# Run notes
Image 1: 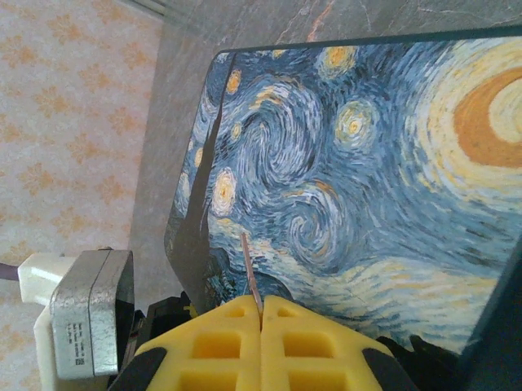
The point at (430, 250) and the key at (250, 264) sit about 0.066m from each other.
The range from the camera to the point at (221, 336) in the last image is 0.072m.
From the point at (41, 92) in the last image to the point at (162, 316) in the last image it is 0.575m.
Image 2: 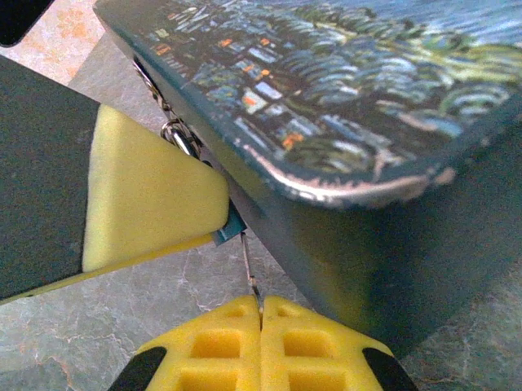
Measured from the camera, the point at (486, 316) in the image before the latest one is 0.063m away.
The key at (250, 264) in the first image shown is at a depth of 0.120m.
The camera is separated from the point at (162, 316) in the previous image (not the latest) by 0.191m.
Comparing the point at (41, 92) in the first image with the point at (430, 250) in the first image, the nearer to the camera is the point at (430, 250) in the first image.
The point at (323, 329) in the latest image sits 0.072m from the camera.
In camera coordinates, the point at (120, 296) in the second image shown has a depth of 0.216m.
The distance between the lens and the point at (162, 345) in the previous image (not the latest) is 0.065m.
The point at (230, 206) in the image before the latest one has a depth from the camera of 0.140m.
